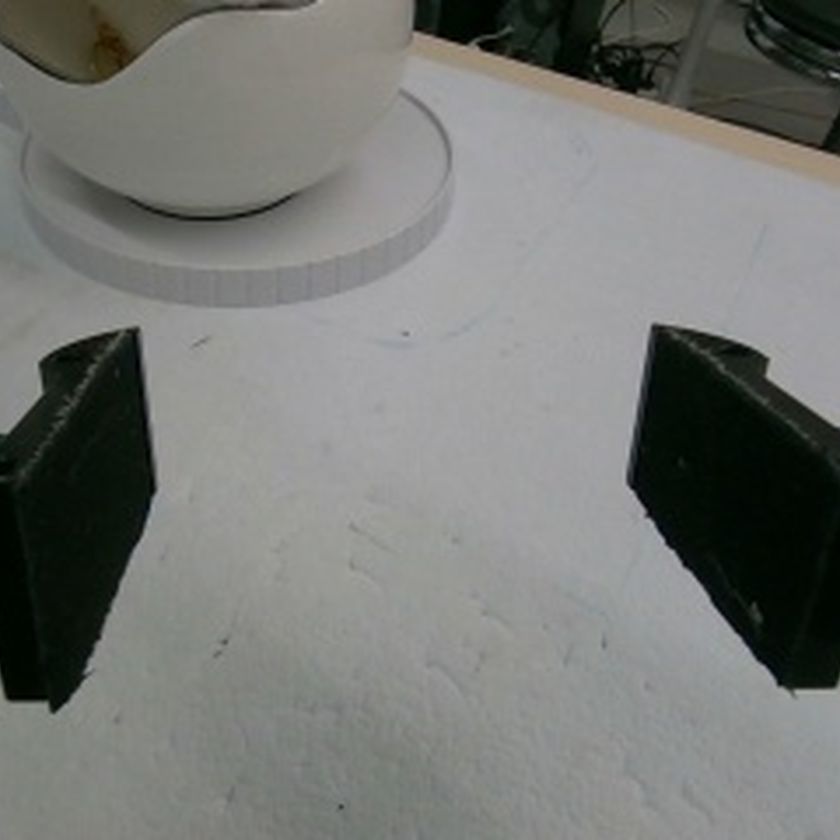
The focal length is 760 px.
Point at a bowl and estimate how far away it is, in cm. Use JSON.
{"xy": [204, 124], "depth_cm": 20.9}
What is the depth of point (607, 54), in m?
1.90
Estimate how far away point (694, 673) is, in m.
0.17
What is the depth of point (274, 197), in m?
0.25
